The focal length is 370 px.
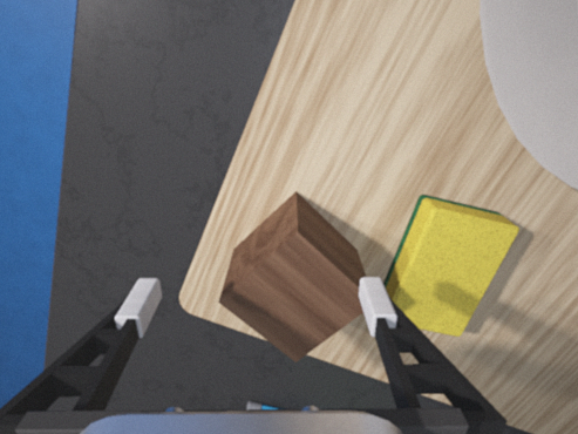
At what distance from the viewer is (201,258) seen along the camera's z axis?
25.6 centimetres

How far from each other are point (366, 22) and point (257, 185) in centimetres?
11.1

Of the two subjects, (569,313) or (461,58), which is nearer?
(461,58)

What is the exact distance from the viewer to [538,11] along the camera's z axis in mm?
184

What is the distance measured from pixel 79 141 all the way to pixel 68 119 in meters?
0.014

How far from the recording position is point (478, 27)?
0.197m

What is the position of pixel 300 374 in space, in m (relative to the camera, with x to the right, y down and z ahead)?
(0.009, 0.129, 0.300)

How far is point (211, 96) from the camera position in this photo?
8.37 inches

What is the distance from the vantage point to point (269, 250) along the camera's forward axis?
0.194 meters

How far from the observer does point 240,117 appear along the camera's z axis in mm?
217

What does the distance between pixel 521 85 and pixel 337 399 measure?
10.45 inches

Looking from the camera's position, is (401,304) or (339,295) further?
(401,304)

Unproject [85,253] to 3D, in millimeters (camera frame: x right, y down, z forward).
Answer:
(-142, 26, 255)

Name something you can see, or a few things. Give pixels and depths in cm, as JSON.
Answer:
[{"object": "sponge", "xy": [447, 263], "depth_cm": 22.7}, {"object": "cube", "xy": [294, 279], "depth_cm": 19.2}]

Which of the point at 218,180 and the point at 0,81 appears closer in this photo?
the point at 218,180

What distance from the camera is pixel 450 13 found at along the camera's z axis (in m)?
0.195

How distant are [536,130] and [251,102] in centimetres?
15.8

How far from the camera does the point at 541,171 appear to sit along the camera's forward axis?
23.0cm
